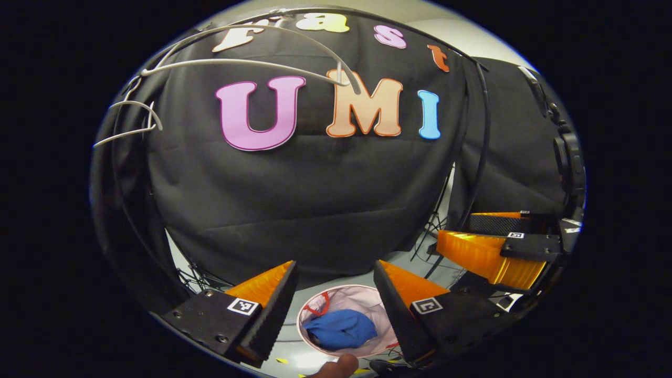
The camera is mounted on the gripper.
Operator: How far does the point at (333, 100) lie from the point of view of this shot? Report lengths in mm.
Robot: 464 millimetres
Operator: In this picture, how far from the camera is the black cloth wall seen at (315, 194)? Report lengths in mm.
Robot: 580 millimetres
Operator: Less than 1000 millimetres from the camera: is that where the point at (331, 167) is?
Robot: yes
Operator: What's the depth of the point at (339, 174) in this frame? Report lengths in mm.
Robot: 578 millimetres
Operator: Looking at this photo, what's the depth of the point at (228, 268)? Report lengths in mm.
Robot: 606 millimetres
Operator: What's the camera's distance to the point at (281, 272)? Report lengths in mm.
Robot: 110 millimetres
Operator: If I'm looking through this camera, how far away is the point at (338, 171)? Report lengths in mm.
Robot: 573 millimetres
